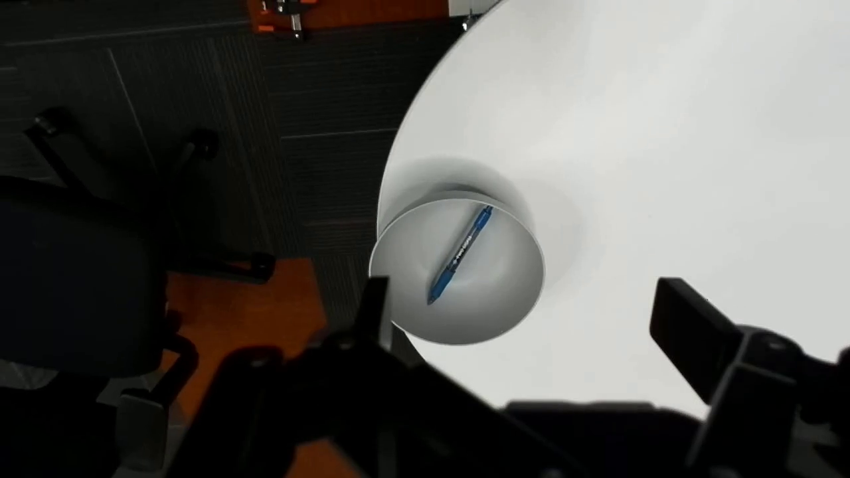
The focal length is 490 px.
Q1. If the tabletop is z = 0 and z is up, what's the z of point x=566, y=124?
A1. Its height is 0.0 cm.

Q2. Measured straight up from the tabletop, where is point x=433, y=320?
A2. It's 4.6 cm up.

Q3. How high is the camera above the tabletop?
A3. The camera is at 46.0 cm.

